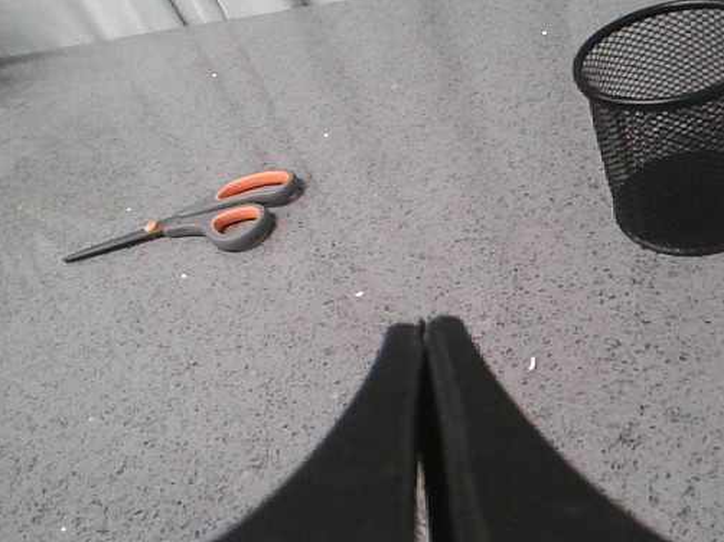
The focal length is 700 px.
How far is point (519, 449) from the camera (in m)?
0.076
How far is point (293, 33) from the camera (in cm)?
77.3
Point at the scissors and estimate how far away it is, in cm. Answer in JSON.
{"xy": [193, 219], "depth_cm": 52.5}
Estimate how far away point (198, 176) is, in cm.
58.8
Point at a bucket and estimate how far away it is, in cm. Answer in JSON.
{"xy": [687, 130], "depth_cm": 30.2}
